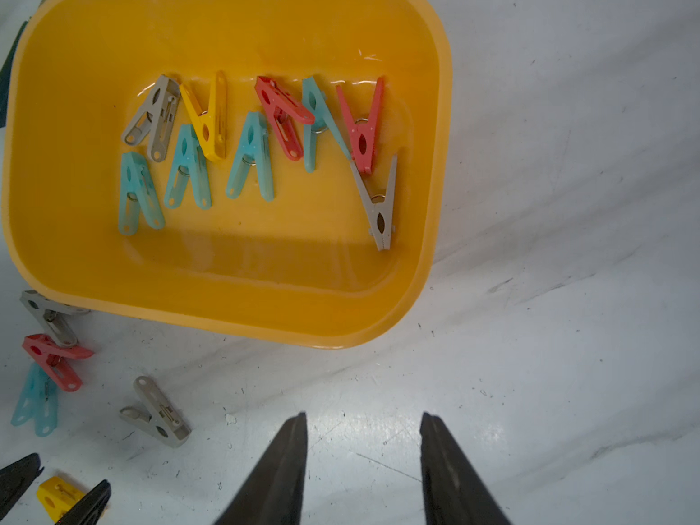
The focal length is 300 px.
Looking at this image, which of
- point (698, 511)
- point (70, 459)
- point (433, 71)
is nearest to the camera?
point (433, 71)

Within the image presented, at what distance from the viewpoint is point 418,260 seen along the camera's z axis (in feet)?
0.430

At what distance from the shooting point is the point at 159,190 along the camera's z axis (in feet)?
0.731

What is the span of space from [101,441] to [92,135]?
0.214 m

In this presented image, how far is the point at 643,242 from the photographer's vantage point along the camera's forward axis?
167 millimetres

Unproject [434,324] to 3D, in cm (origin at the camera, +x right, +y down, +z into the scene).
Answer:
(5.5, 3.7, 19.4)

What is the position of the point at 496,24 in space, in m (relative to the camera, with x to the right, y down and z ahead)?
(0.092, -0.139, 0.184)

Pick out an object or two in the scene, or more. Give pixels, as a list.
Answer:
- shallow yellow plastic tub (223, 319)

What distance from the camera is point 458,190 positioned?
0.189 metres

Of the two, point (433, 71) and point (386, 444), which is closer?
point (433, 71)

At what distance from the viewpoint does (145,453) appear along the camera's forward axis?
9.50 inches

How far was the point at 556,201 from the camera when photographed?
0.177m

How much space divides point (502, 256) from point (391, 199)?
7.7cm

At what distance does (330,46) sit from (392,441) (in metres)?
0.229

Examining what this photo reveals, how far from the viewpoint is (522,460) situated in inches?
7.19

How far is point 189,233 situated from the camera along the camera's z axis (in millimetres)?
220

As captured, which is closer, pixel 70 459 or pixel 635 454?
pixel 635 454

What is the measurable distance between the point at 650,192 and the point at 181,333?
319mm
